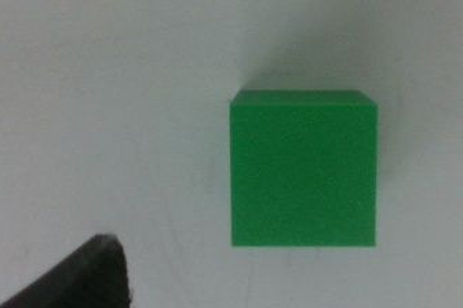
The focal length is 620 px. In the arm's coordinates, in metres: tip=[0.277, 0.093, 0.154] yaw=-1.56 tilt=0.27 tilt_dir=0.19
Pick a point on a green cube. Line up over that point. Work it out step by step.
Green cube: pixel (302, 169)
Where the gripper would land: (314, 189)
Offset right in the image ≈ -0.004 m
Offset up in the image ≈ 0.006 m
Image right, in the arm's axes = (cos(yaw), sin(yaw)) = (cos(-1.56), sin(-1.56)) = (0.011, -1.000)
Image up, in the arm's axes = (-sin(yaw), cos(yaw)) = (1.000, 0.011)
Move = offset right × image right + offset up × image up = -0.004 × (0.011, -1.000) + 0.006 × (1.000, 0.011) = (0.006, 0.004) m
Target = tip + move = (0.277, 0.093) + (0.006, 0.004) = (0.283, 0.097) m
Length of the move = √(0.006² + 0.004²) = 0.007 m
Already lined up (within 0.02 m)? 0.007 < 0.02, so yes
